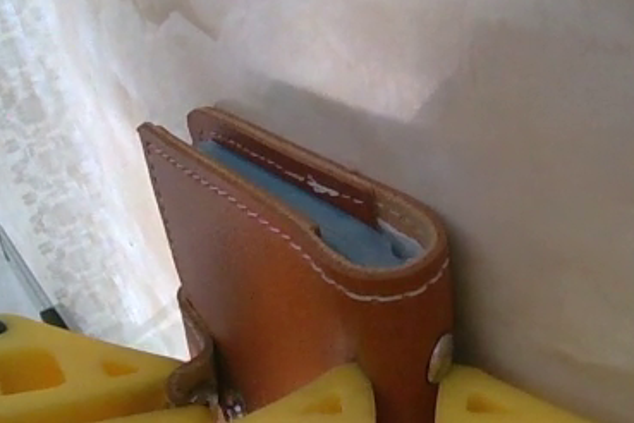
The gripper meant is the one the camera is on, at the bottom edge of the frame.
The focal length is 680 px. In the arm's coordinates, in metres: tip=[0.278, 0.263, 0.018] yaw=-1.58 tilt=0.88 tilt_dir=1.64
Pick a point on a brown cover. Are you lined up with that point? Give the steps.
Brown cover: pixel (292, 312)
Going straight down, the gripper lands at: (454, 373)
Offset right in the picture ≈ -0.015 m
Offset up in the picture ≈ 0.011 m
Picture right, in the arm's axes = (cos(yaw), sin(yaw)) = (cos(-1.58), sin(-1.58)) = (-0.009, -1.000)
Picture up, in the arm's axes = (-sin(yaw), cos(yaw)) = (1.000, -0.009)
Move = offset right × picture right + offset up × picture up = -0.015 × (-0.009, -1.000) + 0.011 × (1.000, -0.009) = (0.011, 0.015) m
Goal = tip + move = (0.278, 0.263) + (0.011, 0.015) = (0.289, 0.278) m
Distance to move = √(0.011² + 0.015²) = 0.019 m
Lined up (within 0.02 m)? 0.019 < 0.02, so yes
